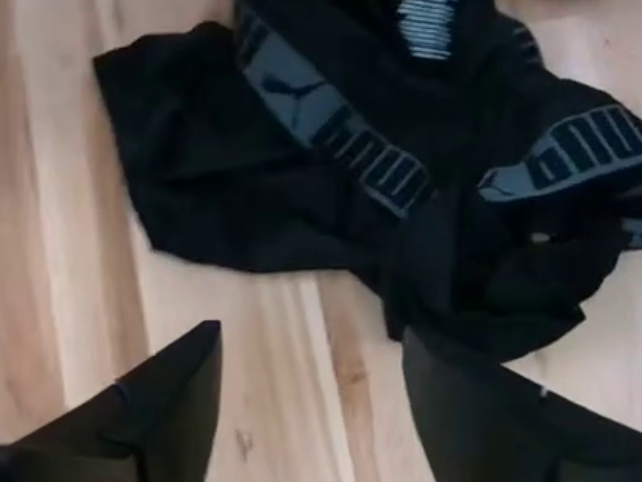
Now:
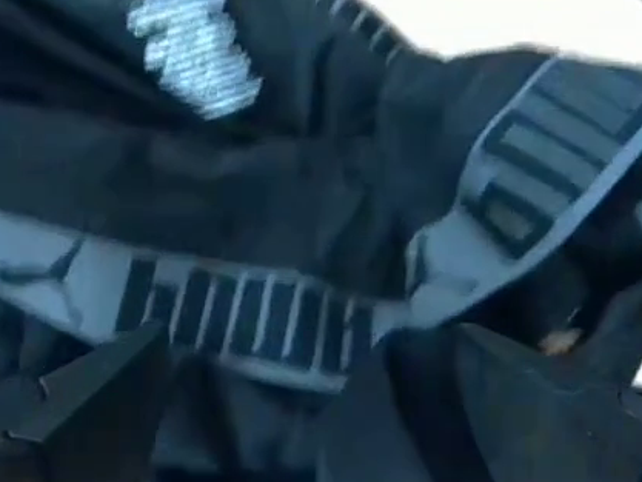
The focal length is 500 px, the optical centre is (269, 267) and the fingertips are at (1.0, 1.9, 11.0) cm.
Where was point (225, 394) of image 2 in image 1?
[354, 196]
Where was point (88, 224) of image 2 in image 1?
[330, 76]
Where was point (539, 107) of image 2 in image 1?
[592, 123]
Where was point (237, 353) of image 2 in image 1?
[367, 182]
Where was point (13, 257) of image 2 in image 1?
[279, 74]
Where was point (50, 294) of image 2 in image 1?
[287, 104]
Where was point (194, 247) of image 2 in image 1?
[372, 120]
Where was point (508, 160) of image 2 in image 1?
[559, 142]
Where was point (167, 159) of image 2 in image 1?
[386, 65]
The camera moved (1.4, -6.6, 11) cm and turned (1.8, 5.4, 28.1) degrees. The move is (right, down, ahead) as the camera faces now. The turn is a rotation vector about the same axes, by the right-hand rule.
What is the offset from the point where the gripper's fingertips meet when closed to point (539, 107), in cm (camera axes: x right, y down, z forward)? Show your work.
In image 1: (592, 123)
Lens distortion: small
Without the rotation = (592, 123) rotated by (-1.8, -5.4, -28.1) degrees = (433, 29)
Shift in x = 433 - 539 = -106 px
Pixels from centre = 433 - 269 = 164 px
Depth = (focal length × move right - pixels from centre × move ahead) / shift = (500 × 1.4 - 164 × 11) / (-106) = (700 - 1804) / (-106) = -1104 / (-106) = 10.4 cm
Right of the camera = (x - centre x) × depth / focal length = (539 - 269) × 10.4 / 500 = 5.6 cm
Down from the camera = (y - centre y) × depth / focal length = (107 - 267) × 10.4 / 500 = -3.3 cm
From the fingertips = (right, down, depth) - fingertips = (5.6, -3.3, 10.4) - (1.0, 1.9, 11.0) = (4.6, -5.2, -0.6) cm
Would the fingertips close on that exact spot? no
